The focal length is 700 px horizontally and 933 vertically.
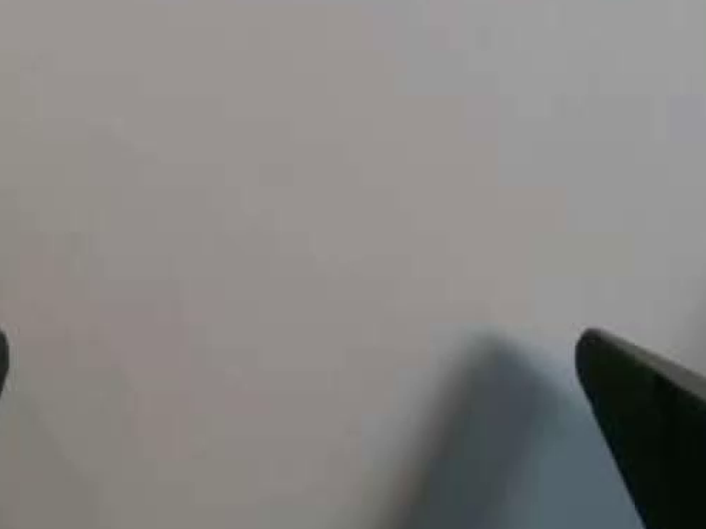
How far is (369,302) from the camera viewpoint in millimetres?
975

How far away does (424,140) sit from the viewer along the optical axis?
944 mm

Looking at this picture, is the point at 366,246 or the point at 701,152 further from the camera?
the point at 701,152

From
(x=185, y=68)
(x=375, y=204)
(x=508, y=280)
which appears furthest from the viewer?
(x=508, y=280)

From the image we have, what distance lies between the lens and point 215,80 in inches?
29.44

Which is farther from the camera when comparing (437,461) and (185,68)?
(437,461)

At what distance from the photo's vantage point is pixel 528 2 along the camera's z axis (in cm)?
97.4

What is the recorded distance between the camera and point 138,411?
815mm

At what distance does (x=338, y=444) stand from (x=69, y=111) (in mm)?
550

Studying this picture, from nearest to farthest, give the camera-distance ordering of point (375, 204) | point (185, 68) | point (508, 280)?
point (185, 68), point (375, 204), point (508, 280)

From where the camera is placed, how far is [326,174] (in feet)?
2.856

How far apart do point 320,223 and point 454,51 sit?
0.234m

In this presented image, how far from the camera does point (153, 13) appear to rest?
68.8cm

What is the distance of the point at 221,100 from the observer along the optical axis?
0.759m

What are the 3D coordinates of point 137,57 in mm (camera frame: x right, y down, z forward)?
(-219, -158, 691)

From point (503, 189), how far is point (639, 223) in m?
0.341

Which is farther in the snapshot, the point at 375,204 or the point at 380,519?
the point at 380,519

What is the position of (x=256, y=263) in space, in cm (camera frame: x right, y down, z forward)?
(-12.0, -0.1, 85.1)

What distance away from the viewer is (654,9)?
1.120 m

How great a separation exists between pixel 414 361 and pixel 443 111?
28.6cm

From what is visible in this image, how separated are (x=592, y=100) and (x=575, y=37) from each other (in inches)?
3.73

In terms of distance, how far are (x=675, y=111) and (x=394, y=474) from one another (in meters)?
0.624

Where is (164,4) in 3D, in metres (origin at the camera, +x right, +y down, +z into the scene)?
(-0.190, -0.196, 0.692)
